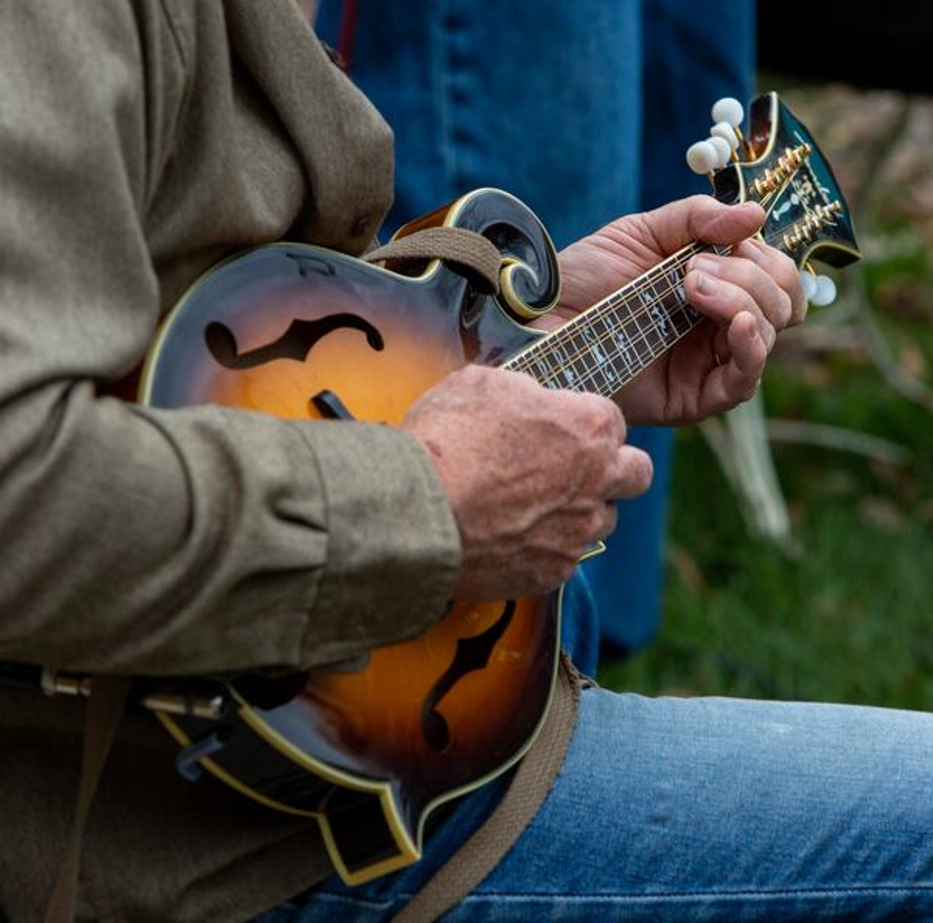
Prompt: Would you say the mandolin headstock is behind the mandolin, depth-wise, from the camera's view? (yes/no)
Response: Yes

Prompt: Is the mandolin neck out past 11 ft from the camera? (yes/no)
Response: No

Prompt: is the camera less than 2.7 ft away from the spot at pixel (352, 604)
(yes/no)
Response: No

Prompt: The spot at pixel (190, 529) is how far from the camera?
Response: The image puts the spot at pixel (190, 529) at a depth of 3.6 ft.

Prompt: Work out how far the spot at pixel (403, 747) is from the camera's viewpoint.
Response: The distance between the camera and the spot at pixel (403, 747) comes out to 3.9 ft.

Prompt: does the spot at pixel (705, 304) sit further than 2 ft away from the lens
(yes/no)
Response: Yes

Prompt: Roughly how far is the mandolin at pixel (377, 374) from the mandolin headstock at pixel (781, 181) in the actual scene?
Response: The segment joining the mandolin at pixel (377, 374) and the mandolin headstock at pixel (781, 181) has a length of 1.3 ft.

